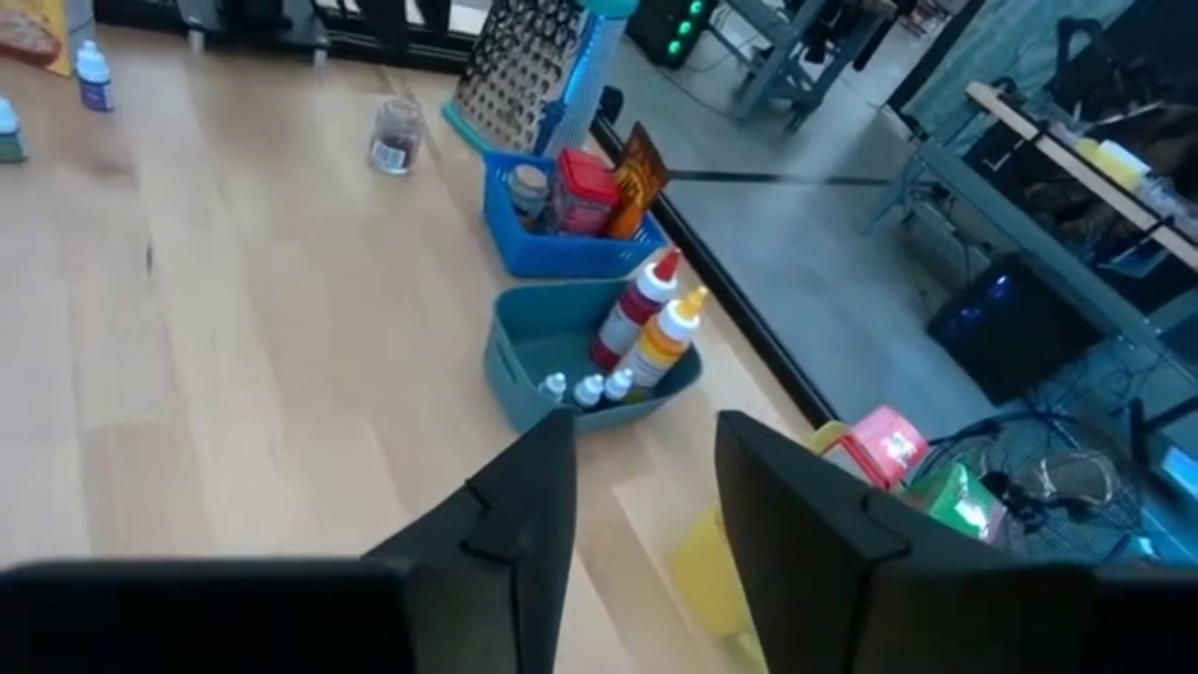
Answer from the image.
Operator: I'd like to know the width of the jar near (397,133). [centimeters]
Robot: It's about 4.1 centimeters across.
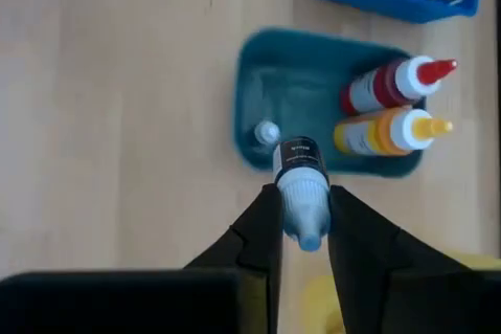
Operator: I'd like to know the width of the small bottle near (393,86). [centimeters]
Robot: It's about 3.3 centimeters across.
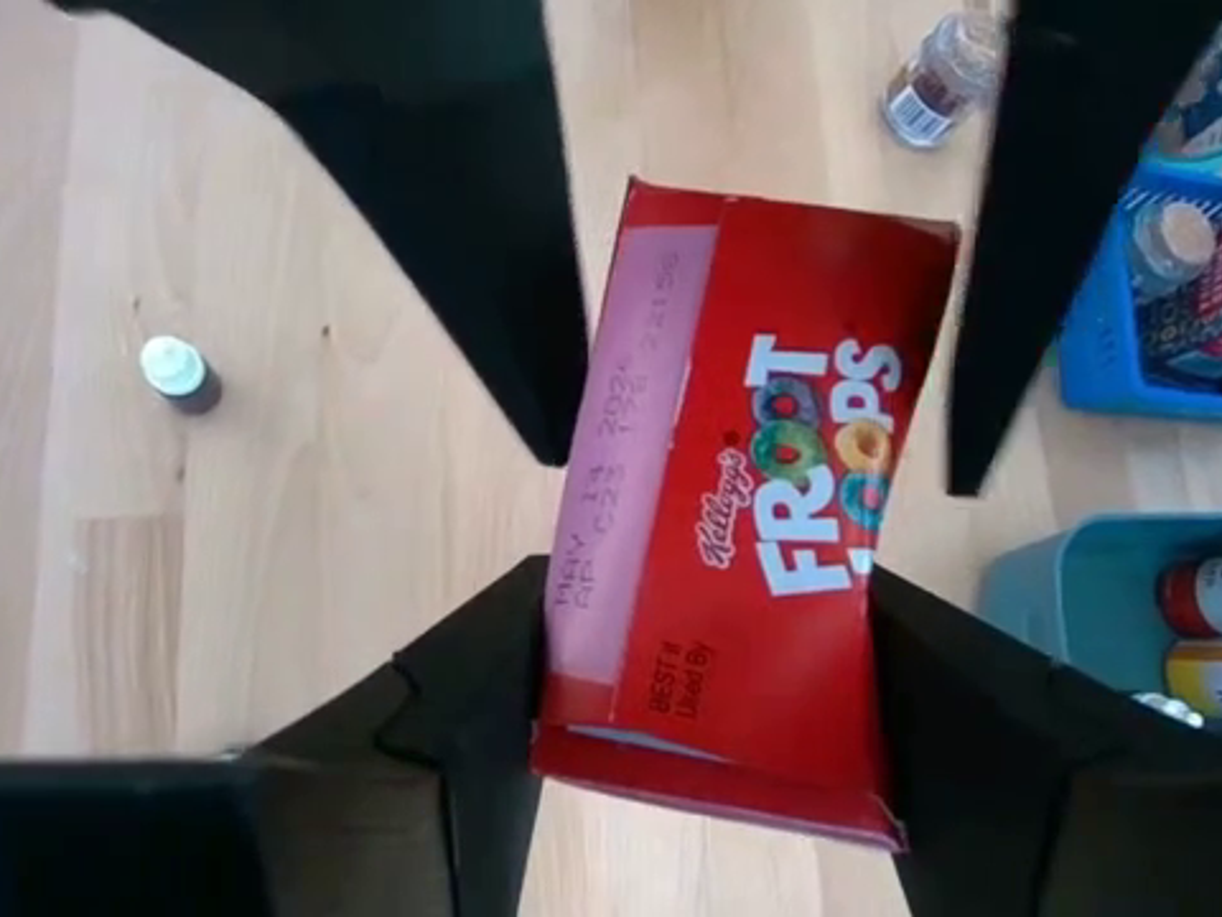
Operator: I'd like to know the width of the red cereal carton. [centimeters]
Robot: It's about 3.4 centimeters across.
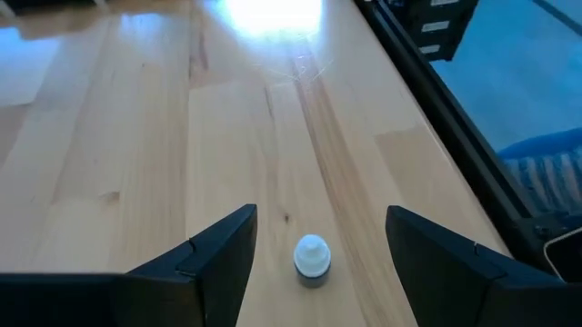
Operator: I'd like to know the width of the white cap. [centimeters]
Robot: It's about 1.7 centimeters across.
